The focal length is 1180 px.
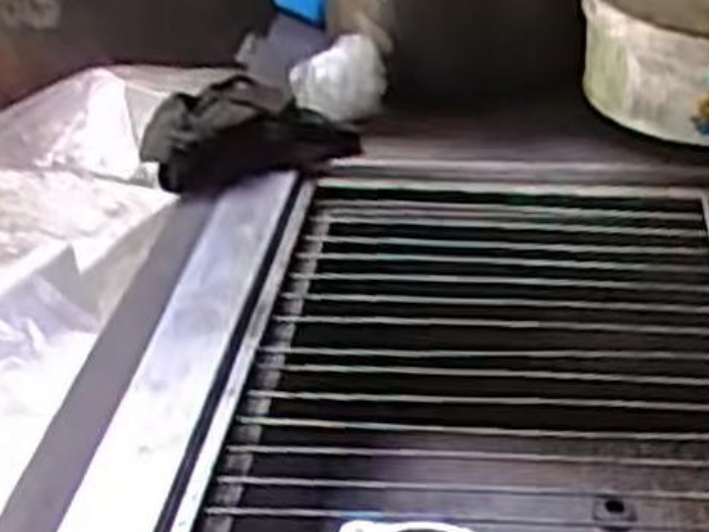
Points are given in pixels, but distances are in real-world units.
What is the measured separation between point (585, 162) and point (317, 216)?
0.709 feet

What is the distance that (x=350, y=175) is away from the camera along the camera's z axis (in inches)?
37.15

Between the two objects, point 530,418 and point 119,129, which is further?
point 119,129

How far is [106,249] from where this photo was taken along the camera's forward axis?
1.214 m

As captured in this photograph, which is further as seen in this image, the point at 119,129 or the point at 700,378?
the point at 119,129

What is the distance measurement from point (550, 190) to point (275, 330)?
266 millimetres

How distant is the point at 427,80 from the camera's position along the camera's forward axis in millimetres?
982

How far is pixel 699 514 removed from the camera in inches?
24.13

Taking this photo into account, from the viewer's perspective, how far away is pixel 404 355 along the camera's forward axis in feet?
2.468

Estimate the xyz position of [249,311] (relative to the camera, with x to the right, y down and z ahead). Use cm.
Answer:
(-6.8, 3.1, 78.9)

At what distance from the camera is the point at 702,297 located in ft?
2.558

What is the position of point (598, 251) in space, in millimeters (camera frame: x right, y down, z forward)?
(179, -11, 853)

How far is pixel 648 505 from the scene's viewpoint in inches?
24.65

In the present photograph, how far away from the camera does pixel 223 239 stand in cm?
86.1

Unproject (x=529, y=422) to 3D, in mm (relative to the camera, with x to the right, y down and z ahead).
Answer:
(104, 93, 687)

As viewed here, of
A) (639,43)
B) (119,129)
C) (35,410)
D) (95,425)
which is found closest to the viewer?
(95,425)

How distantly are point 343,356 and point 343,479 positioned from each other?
113mm

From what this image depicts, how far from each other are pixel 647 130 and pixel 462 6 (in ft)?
0.601

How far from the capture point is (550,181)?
0.921 metres

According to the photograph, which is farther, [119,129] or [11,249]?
[119,129]

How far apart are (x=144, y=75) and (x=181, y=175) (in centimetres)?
60.6

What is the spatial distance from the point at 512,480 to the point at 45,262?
602 millimetres

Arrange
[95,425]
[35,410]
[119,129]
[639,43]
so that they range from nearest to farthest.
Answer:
[95,425] < [639,43] < [35,410] < [119,129]
